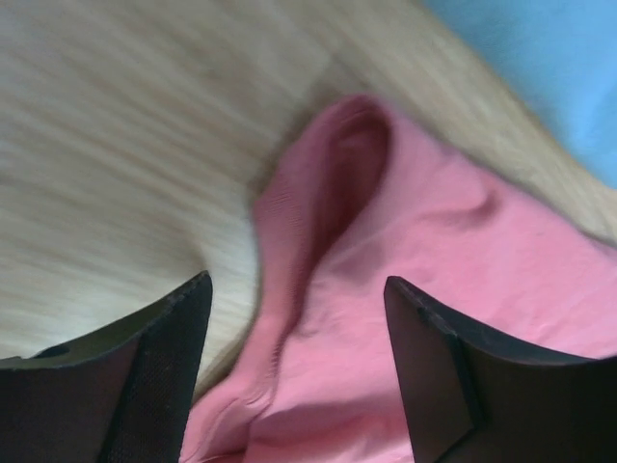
Along the optical axis, point x=591, y=202 is offset behind point x=158, y=20 by 3.8 inches.
As the crow flies, point x=591, y=202 to point x=562, y=88 is 4.1 inches.
The distance from the camera to point x=562, y=88 is 5.0 inches.
The distance from the camera to point x=340, y=115 minus the distance to point x=183, y=342 comes out to 0.9 inches.
Point x=270, y=349 sits 7.2 inches from the camera.
Point x=388, y=139 lies at roughly 5.3 inches from the camera.
